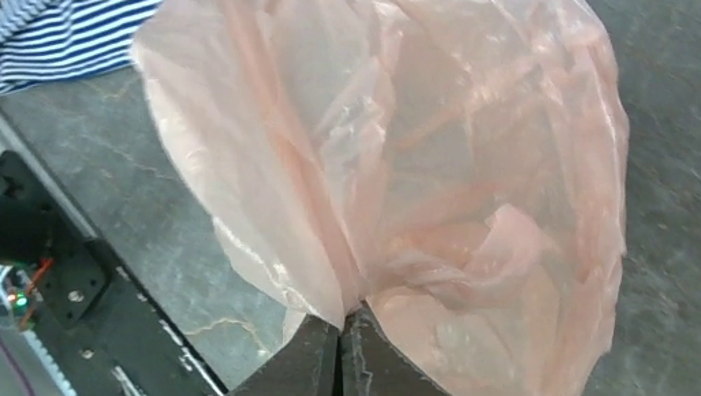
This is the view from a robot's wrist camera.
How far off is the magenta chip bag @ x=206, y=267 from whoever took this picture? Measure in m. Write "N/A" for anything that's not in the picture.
N/A
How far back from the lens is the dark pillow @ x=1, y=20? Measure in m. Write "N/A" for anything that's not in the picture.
N/A
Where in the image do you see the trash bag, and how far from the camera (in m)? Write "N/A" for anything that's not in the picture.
x=413, y=141, 0.193 metres
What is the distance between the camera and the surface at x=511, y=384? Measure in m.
0.182 metres.
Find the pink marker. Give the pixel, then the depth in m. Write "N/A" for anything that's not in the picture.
N/A
